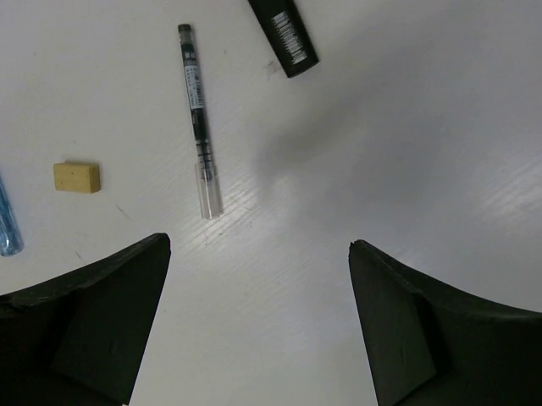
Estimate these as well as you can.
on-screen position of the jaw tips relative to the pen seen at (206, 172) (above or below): Below.
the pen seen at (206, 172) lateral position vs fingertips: Left: 0.045 m.
